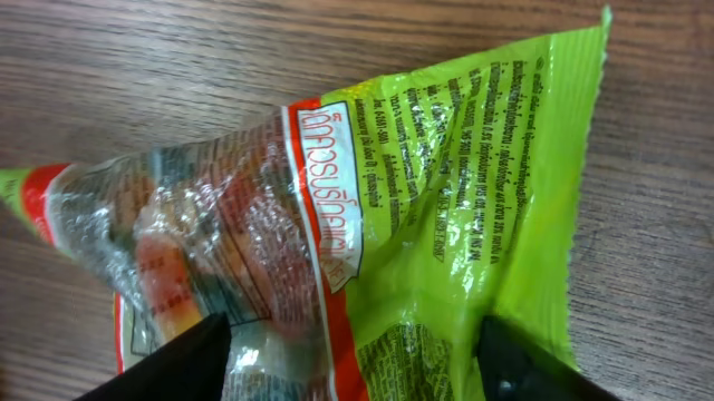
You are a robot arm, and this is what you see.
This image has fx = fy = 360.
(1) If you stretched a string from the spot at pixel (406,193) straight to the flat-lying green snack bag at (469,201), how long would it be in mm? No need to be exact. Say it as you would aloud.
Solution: seventeen millimetres
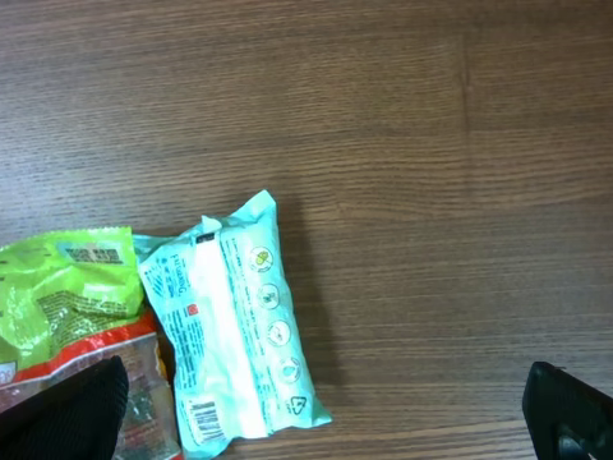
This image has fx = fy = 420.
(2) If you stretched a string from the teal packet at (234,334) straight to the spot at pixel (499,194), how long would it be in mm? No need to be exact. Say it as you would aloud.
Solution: one hundred sixty-two millimetres
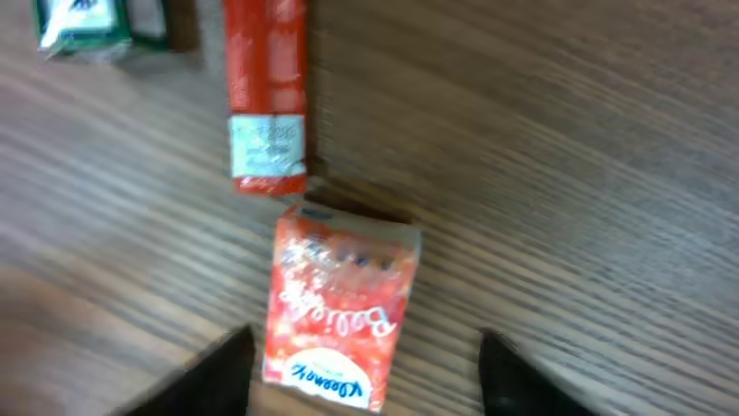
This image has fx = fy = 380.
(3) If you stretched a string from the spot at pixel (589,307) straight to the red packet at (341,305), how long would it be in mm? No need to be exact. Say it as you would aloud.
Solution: one hundred three millimetres
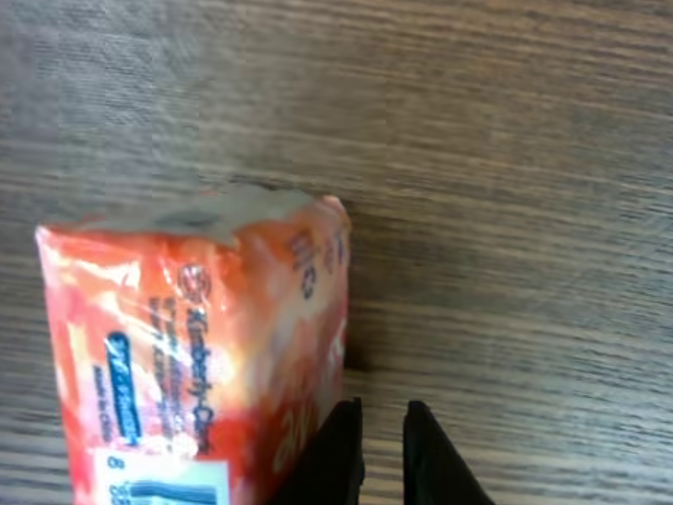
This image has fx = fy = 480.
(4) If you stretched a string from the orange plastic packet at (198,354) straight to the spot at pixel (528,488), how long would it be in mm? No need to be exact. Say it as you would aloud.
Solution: ninety-four millimetres
